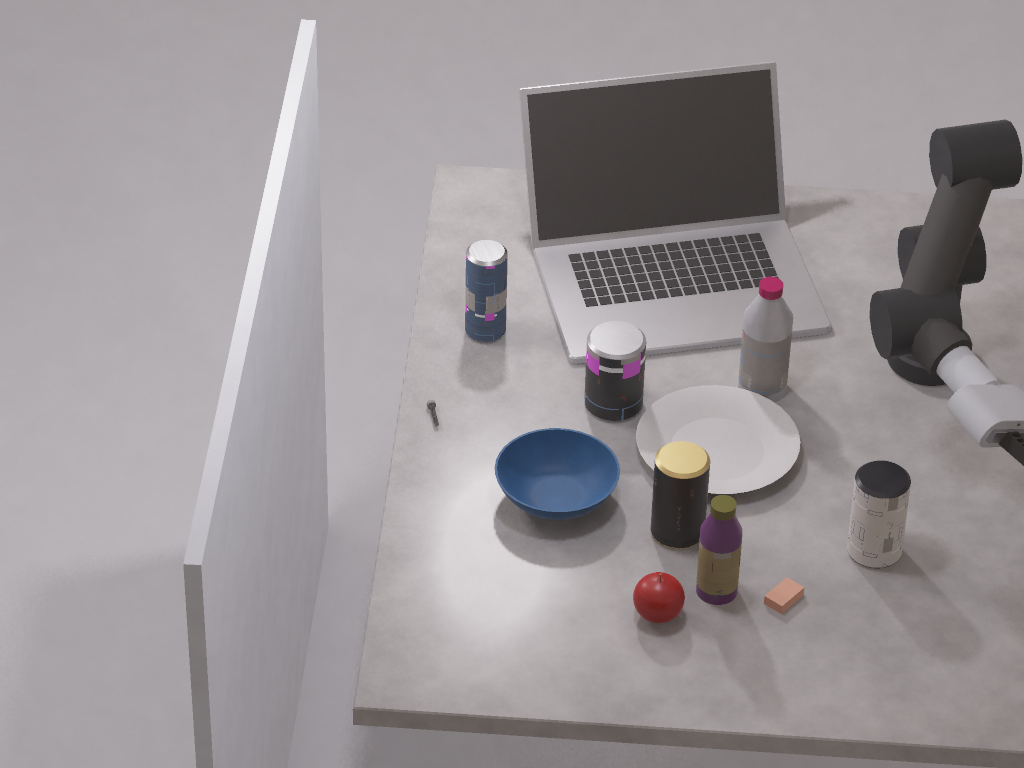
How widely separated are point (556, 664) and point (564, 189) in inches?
31.98

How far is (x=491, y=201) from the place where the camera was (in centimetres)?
452.1

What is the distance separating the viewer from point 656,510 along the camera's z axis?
3.980m

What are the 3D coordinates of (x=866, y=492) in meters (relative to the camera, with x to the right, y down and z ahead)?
(0.417, 0.128, 3.911)

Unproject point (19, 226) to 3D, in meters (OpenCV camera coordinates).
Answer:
(-0.832, -0.266, 5.609)

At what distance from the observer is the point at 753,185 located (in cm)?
446.3

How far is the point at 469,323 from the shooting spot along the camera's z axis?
14.038ft

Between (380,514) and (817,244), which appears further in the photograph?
(380,514)

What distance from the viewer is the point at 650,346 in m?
4.274

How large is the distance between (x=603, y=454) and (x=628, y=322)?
0.946 feet

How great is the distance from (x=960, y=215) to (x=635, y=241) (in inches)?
23.99

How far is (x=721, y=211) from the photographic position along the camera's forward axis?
4.462 meters

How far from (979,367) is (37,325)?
201.1cm

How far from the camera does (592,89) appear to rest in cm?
439.6

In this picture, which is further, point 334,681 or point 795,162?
point 795,162

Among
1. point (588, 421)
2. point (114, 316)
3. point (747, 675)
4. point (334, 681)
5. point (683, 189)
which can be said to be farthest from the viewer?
point (114, 316)

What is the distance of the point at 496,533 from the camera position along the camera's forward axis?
401.9 centimetres
